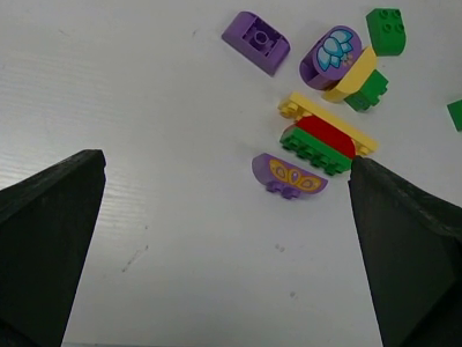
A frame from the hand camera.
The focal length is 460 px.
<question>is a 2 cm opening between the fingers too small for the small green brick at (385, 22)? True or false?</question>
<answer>true</answer>
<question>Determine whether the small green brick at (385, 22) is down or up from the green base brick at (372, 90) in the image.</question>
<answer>up</answer>
